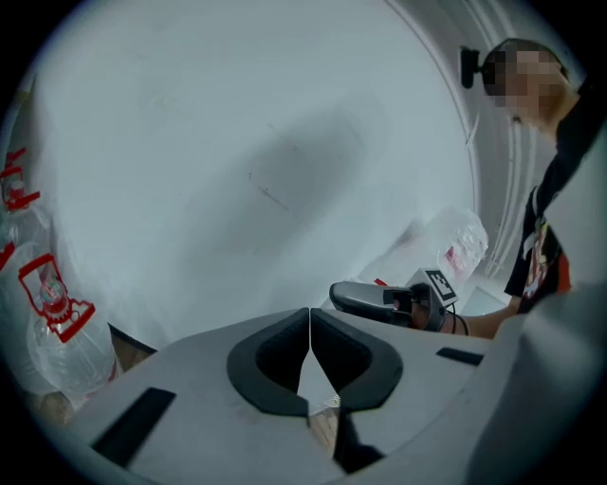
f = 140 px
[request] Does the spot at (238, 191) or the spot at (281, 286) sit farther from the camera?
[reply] The spot at (281, 286)
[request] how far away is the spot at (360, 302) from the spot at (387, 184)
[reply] 438 millimeters
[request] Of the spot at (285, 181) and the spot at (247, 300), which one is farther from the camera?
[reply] The spot at (247, 300)
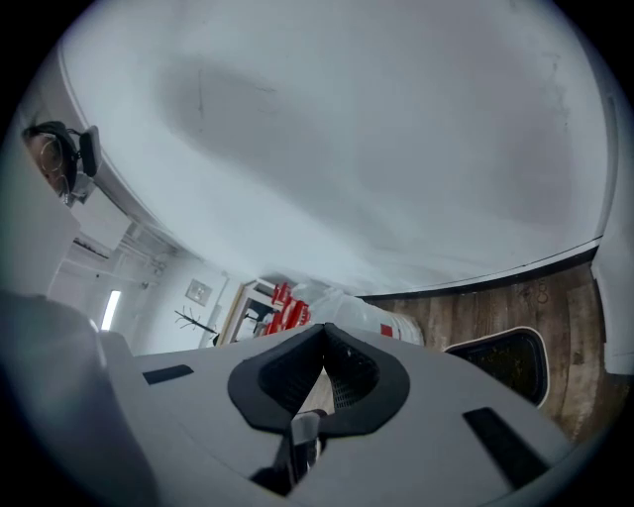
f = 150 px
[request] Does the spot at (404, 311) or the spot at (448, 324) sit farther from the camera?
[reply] The spot at (404, 311)
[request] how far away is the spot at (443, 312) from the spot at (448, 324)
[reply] 47 millimeters
